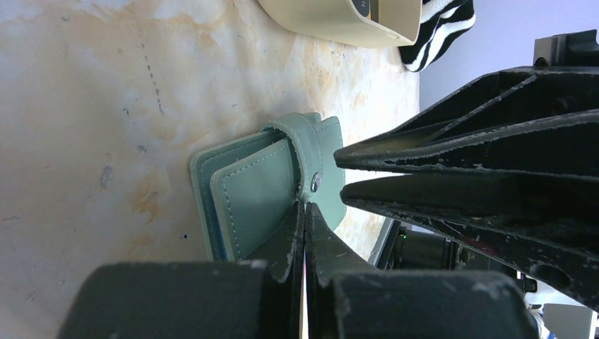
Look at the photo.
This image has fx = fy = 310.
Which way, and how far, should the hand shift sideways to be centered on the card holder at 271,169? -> For the card holder at 271,169: 1.4 cm left.
